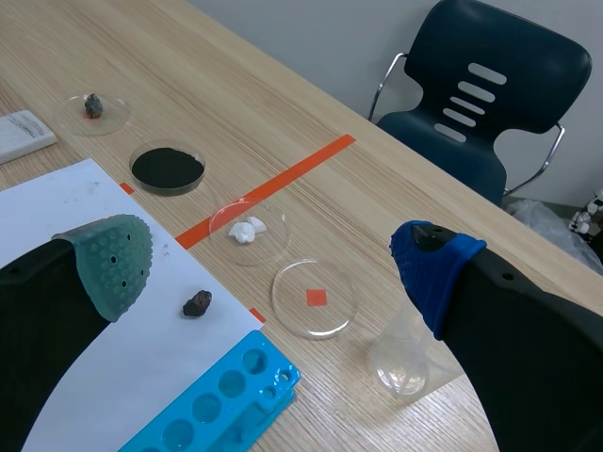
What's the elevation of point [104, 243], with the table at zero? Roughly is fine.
26 centimetres.

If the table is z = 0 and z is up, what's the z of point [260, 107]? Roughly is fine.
0 centimetres.

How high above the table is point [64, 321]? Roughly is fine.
25 centimetres.

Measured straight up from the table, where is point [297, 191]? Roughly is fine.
0 centimetres.

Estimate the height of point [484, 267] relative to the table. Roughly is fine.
28 centimetres.

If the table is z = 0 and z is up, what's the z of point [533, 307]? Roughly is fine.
29 centimetres.

